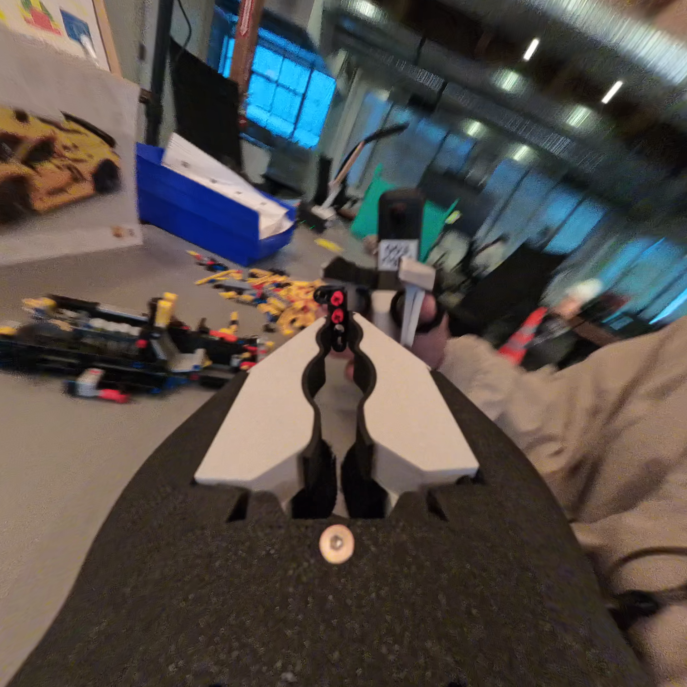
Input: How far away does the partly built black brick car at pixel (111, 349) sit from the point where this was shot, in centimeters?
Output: That's 23.2 cm.
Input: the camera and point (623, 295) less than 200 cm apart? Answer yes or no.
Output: no
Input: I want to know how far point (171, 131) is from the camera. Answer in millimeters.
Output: Estimated at 3799 mm.
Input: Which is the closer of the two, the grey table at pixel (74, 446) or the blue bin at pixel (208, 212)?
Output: Going with the grey table.
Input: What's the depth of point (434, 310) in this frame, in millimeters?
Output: Estimated at 251 mm.
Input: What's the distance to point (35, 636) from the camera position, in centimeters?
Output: Maybe 11.7 cm.
